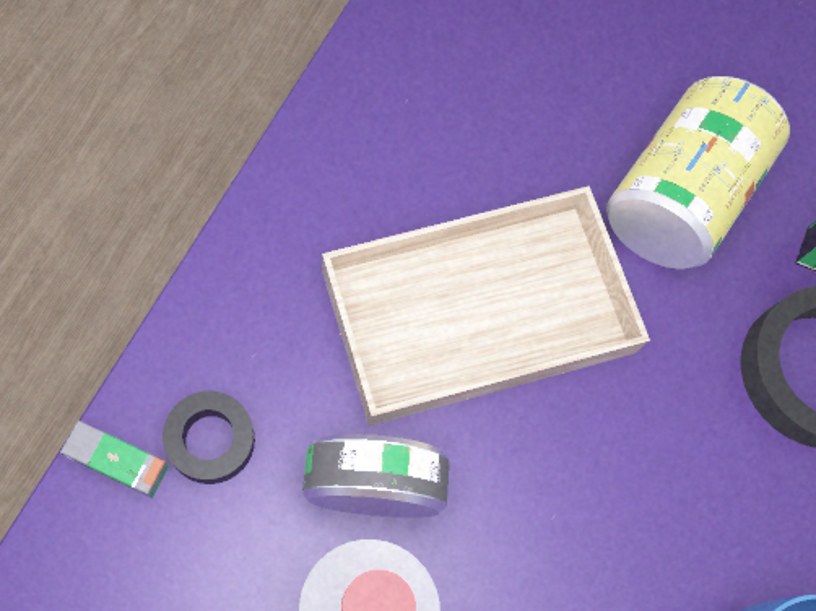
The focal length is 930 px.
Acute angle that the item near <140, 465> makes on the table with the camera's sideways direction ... 23 degrees
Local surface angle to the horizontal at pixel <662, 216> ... 89 degrees
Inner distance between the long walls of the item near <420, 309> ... 105 mm
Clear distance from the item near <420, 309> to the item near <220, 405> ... 72 mm
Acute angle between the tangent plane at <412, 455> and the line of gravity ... 66 degrees
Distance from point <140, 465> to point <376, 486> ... 157 mm
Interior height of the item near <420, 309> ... 25 mm
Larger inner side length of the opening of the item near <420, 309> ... 177 mm
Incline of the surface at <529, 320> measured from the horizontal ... 0 degrees
